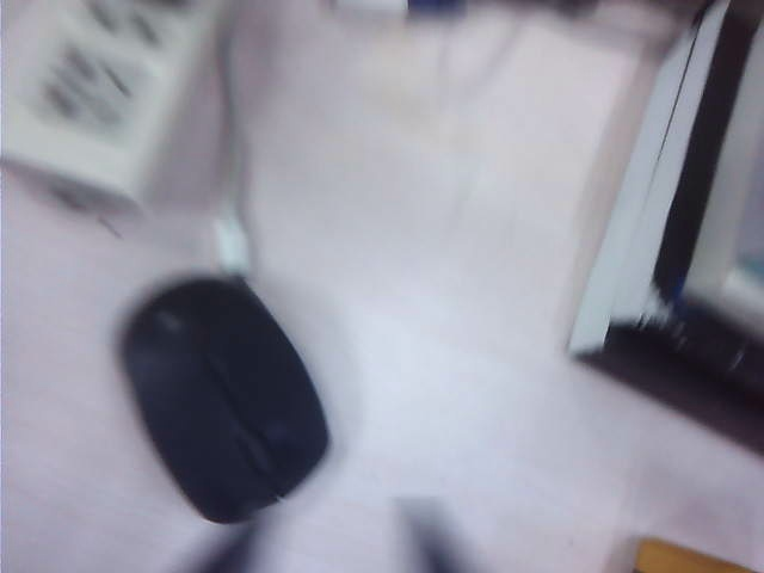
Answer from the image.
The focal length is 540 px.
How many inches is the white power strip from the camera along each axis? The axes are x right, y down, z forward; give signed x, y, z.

(-4.4, -2.8, 8.0)

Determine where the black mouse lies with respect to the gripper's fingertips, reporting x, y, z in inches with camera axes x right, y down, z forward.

(-2.0, 0.1, 4.2)

